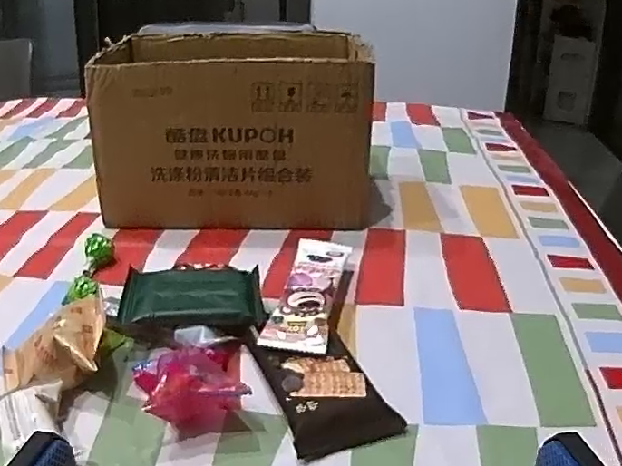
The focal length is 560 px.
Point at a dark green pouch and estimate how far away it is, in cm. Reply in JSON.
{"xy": [218, 296], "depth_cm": 35.2}
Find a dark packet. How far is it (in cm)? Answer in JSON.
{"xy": [335, 412], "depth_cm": 28.7}
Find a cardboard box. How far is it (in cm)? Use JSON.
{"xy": [208, 129], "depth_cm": 43.4}
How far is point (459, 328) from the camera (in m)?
0.37
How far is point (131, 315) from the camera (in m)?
0.34
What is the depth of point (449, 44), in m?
1.50
